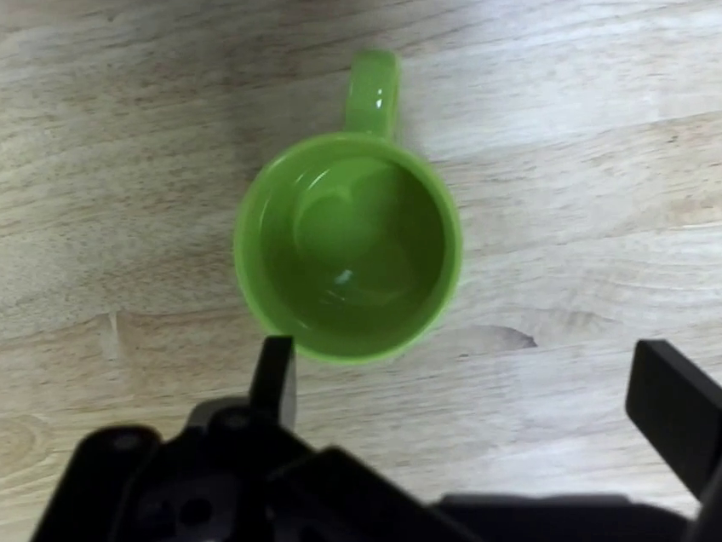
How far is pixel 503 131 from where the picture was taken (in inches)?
12.20

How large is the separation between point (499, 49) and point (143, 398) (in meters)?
0.26

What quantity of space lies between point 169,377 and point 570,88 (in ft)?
0.84

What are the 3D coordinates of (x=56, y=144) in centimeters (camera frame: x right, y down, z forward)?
(-16.2, -6.7, 33.2)

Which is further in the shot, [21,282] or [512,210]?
[21,282]

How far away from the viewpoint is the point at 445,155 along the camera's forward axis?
314 millimetres

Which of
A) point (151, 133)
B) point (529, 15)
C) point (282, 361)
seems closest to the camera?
point (282, 361)

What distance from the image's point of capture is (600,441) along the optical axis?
328mm

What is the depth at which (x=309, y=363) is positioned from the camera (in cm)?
33.7

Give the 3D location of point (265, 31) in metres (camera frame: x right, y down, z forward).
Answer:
(-0.048, -0.119, 0.313)

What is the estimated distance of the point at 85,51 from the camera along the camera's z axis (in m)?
0.32

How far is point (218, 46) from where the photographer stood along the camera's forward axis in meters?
0.32

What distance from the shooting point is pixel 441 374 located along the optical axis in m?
0.33

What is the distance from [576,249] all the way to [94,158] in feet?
0.84

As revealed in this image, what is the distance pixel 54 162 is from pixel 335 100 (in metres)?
0.15

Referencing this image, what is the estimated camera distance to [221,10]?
314 mm

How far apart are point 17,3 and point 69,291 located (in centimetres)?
15.1

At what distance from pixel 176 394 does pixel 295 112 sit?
16.8cm

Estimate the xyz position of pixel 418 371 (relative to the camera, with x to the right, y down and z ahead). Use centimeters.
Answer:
(3.0, 5.3, 33.2)

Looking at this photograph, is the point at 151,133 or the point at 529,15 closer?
the point at 529,15

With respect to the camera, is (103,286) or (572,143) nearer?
(572,143)

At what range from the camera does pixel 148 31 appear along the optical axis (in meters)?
0.32

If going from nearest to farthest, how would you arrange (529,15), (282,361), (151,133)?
(282,361) → (529,15) → (151,133)
